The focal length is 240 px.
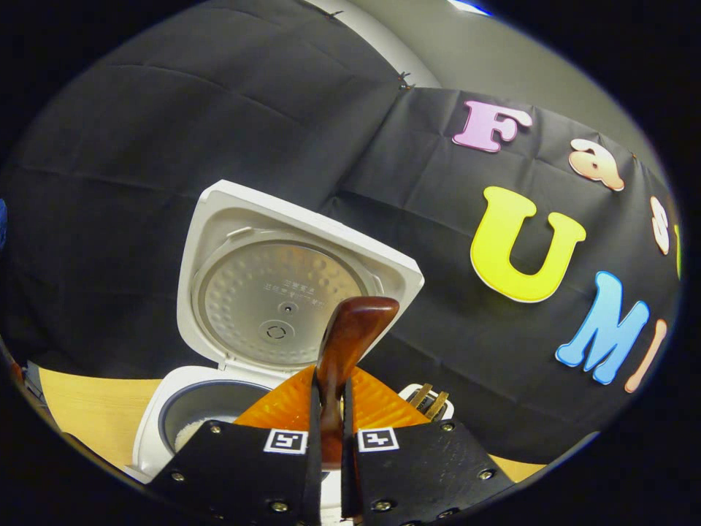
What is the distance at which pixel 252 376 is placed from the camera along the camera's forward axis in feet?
0.810

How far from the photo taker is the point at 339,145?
81.1cm

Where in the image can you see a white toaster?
(427, 397)

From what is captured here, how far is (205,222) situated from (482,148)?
35.99 inches

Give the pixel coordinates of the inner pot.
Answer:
[199, 413]

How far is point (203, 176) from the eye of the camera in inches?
20.20

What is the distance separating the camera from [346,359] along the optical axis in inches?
3.79

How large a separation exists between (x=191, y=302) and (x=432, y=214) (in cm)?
70.6

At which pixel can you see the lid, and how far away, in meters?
(277,292), 0.214 meters

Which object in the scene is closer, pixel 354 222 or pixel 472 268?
pixel 472 268

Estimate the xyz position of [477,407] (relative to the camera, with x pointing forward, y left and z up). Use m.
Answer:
(0.498, -0.401, -0.489)

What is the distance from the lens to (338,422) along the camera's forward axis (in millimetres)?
79

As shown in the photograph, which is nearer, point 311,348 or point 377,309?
point 377,309

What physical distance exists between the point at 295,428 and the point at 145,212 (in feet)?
2.200

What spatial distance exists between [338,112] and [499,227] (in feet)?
2.420

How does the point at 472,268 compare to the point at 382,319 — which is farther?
the point at 472,268

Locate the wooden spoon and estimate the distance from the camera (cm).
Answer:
(350,329), 8.9 cm

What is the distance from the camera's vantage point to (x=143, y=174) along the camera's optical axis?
37.2cm

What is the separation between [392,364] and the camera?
2.182 feet

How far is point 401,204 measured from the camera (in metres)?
0.766

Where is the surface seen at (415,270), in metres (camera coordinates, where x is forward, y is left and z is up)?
(0.227, -0.065, -0.009)
